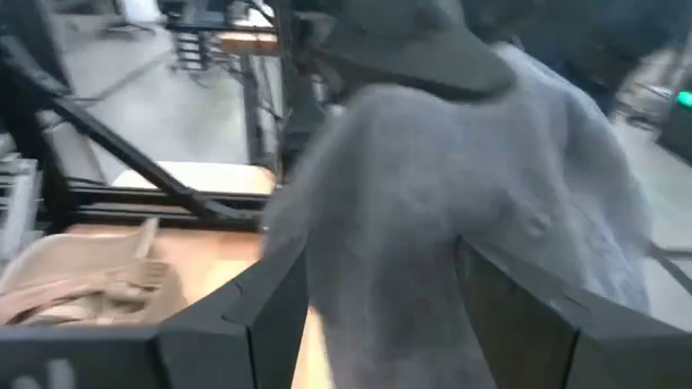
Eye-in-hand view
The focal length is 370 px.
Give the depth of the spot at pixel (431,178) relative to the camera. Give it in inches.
4.0 in
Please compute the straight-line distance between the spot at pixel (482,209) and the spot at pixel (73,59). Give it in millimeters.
5087 mm
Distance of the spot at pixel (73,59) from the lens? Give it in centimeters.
392.7 cm
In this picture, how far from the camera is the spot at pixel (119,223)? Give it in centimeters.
54.8 cm
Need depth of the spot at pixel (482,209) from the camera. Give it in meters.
0.101 m
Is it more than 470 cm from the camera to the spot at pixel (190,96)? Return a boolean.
false
